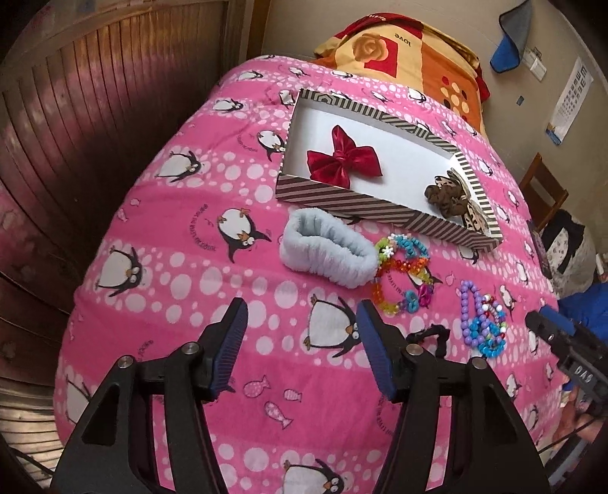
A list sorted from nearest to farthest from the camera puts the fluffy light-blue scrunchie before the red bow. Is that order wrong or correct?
correct
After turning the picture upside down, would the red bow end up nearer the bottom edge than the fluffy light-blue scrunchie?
yes
